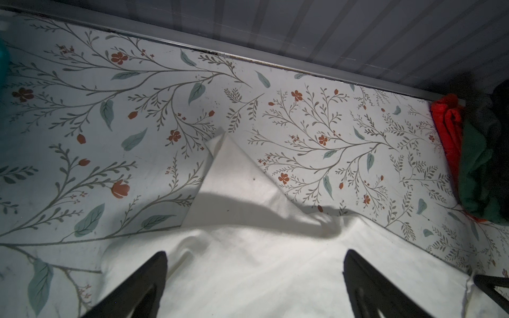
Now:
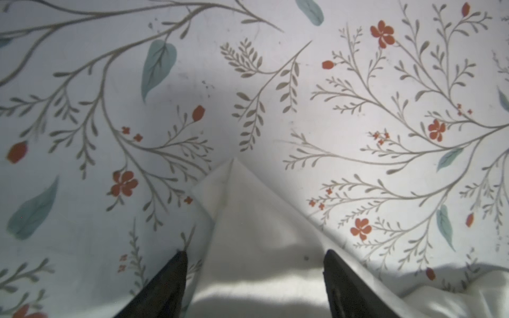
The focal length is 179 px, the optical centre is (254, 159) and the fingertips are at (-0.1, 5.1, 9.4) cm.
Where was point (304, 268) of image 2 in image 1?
[253, 186]
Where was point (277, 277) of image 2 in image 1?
[240, 187]
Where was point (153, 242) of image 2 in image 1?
[183, 163]
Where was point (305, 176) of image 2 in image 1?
[257, 148]
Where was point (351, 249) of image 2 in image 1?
[278, 186]
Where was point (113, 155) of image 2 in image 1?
[172, 123]
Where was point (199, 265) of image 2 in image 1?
[202, 178]
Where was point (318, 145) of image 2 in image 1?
[264, 136]
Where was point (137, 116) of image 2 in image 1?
[185, 109]
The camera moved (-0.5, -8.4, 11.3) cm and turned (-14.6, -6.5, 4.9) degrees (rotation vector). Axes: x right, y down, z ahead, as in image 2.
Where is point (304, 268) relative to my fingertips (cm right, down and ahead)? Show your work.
Match in image 1: (253, 186)
Lens distortion: small
Without the rotation = (253, 186) rotated by (14.6, 6.5, -4.9) degrees = (274, 139)
Parallax in y = 139 - 268 = -129 px
Pixels from centre = 139 - 159 = -20 px
Depth = (focal length * move down - pixels from centre * move ahead) / parallax = (179 * (-8.4) - (-20) * 11.3) / (-129) = (-1503.6 - (-226)) / (-129) = -1277.6 / (-129) = 9.9 cm
Right of the camera ≈ 2.8 cm
Down from the camera ≈ 5.6 cm
Offset = (right, down, depth) - fingertips = (2.8, 5.6, 9.9) - (-0.1, 5.1, 9.4) = (2.9, 0.5, 0.5) cm
Between the fingers? maybe
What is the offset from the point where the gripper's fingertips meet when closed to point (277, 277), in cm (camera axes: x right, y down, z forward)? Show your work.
Match in image 1: (240, 187)
Lens distortion: small
Without the rotation = (240, 187) rotated by (14.6, 6.5, -4.9) degrees = (261, 141)
Parallax in y = 141 - 277 = -136 px
Pixels from centre = 141 - 159 = -18 px
Depth = (focal length * move down - pixels from centre * move ahead) / parallax = (179 * (-8.4) - (-18) * 11.3) / (-136) = (-1503.6 - (-203.4)) / (-136) = -1300.2 / (-136) = 9.6 cm
Right of the camera ≈ 1.2 cm
Down from the camera ≈ 5.9 cm
Offset = (right, down, depth) - fingertips = (1.2, 5.9, 9.6) - (-0.1, 5.1, 9.4) = (1.3, 0.8, 0.2) cm
Between the fingers? yes
